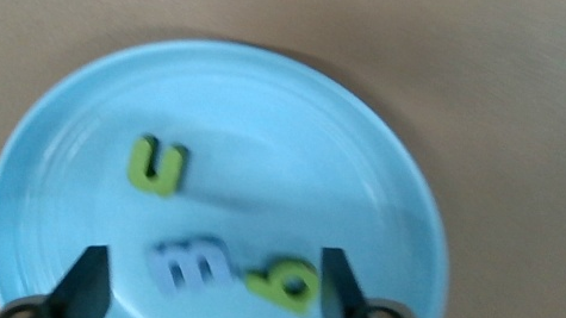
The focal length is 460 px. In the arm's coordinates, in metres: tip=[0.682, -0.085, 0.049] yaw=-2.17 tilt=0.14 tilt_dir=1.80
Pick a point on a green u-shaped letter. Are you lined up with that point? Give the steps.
Green u-shaped letter: pixel (170, 175)
Spot straight below the gripper: (230, 223)
Gap right in the image ≈ -0.026 m
Gap up in the image ≈ 0.024 m
Image right, in the arm's axes = (cos(yaw), sin(yaw)) = (cos(-2.17), sin(-2.17)) = (-0.564, -0.826)
Image up, in the arm's axes = (-sin(yaw), cos(yaw)) = (0.826, -0.564)
Move = gap right × image right + gap up × image up = -0.026 × (-0.564, -0.826) + 0.024 × (0.826, -0.564) = (0.034, 0.008) m
Target = tip + move = (0.682, -0.085) + (0.034, 0.008) = (0.716, -0.077) m
Distance to move = √(0.034² + 0.008²) = 0.035 m
Lined up (within 0.02 m)? 0.035 ≥ 0.02, so no
